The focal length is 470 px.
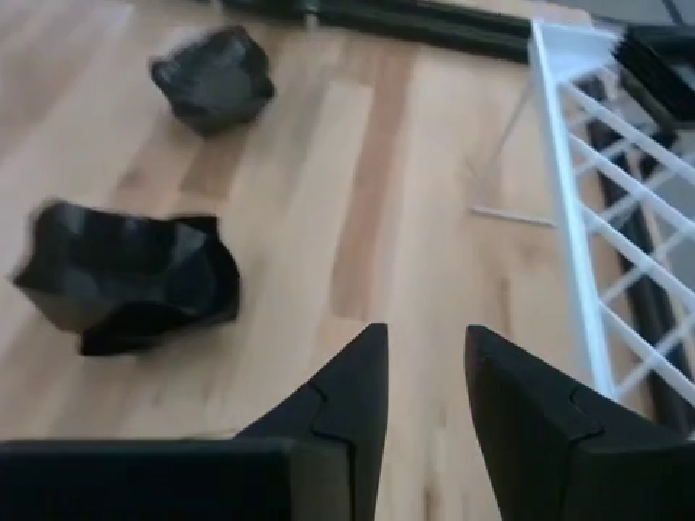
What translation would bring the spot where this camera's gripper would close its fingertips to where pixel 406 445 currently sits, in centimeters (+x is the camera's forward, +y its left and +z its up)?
(16.4, -1.6, -8.9)

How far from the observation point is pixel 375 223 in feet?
1.227

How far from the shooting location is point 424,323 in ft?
1.057

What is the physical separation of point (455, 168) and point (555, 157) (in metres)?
0.220

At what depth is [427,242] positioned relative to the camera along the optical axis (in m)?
0.366

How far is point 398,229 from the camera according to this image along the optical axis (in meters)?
0.372

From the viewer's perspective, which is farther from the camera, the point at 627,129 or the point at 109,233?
the point at 109,233

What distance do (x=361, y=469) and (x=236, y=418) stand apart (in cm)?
22.8

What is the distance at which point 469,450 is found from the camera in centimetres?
27.2

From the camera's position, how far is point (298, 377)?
0.961 feet

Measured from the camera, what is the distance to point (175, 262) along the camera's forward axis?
0.291 m

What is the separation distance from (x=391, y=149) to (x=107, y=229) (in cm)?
24.9

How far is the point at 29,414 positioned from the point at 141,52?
36.1cm

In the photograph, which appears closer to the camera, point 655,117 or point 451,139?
point 655,117

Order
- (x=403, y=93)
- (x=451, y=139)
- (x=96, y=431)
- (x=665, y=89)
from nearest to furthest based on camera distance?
(x=665, y=89) → (x=96, y=431) → (x=451, y=139) → (x=403, y=93)

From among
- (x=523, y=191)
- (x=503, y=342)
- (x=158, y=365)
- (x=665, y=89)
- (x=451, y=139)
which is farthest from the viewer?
(x=451, y=139)

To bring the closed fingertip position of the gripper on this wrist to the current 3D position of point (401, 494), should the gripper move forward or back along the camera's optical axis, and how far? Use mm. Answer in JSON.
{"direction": "forward", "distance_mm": 148}

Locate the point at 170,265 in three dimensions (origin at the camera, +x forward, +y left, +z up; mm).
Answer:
(290, 106, -3)

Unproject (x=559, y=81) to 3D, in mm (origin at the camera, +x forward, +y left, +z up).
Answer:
(250, -117, 99)

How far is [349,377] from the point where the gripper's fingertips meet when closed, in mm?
36

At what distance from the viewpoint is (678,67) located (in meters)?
0.225

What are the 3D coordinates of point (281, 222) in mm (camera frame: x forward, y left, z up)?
(367, 50, 30)

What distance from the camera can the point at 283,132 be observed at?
16.90 inches

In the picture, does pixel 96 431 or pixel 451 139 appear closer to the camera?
pixel 96 431

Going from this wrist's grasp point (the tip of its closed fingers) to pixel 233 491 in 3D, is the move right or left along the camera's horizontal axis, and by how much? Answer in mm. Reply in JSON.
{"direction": "left", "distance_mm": 28}

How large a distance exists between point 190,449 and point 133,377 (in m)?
0.279

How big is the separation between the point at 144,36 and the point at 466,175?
0.362 meters
